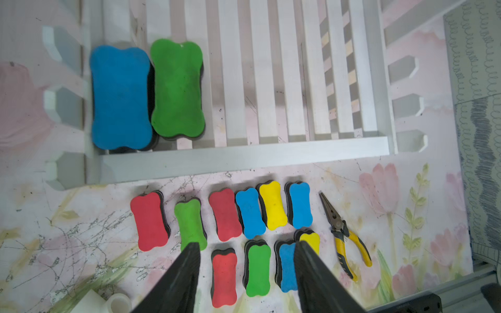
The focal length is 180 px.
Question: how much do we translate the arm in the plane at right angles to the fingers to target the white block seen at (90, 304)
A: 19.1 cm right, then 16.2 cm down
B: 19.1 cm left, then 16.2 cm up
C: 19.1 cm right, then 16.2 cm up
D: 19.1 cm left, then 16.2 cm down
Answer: D

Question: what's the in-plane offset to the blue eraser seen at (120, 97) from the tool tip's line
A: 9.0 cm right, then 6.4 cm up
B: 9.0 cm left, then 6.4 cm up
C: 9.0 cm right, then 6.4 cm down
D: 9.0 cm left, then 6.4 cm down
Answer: B

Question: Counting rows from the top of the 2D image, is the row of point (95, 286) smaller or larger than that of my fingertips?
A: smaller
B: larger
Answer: B

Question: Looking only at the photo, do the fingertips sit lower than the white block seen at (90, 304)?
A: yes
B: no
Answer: B

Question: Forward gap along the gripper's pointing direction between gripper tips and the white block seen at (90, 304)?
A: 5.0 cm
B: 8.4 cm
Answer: A

